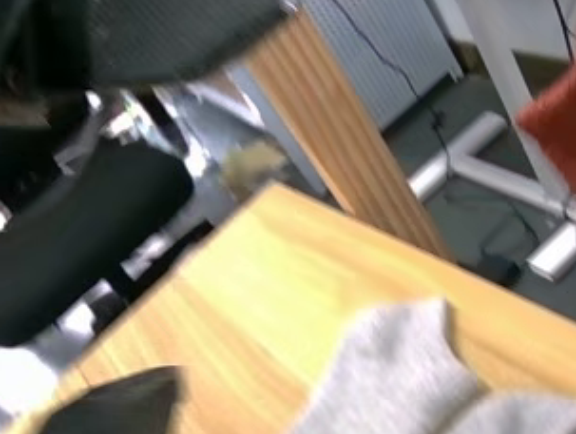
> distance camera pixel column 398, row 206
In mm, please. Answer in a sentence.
Pixel column 398, row 206 lies at roughly 533 millimeters from the camera.
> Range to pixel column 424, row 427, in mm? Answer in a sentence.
Pixel column 424, row 427 has a depth from the camera of 342 millimeters.
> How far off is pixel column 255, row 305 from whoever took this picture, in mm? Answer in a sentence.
Relative to the camera, pixel column 255, row 305 sits at a depth of 511 millimeters.
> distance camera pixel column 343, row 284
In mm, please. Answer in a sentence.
The depth of pixel column 343, row 284 is 473 millimeters.
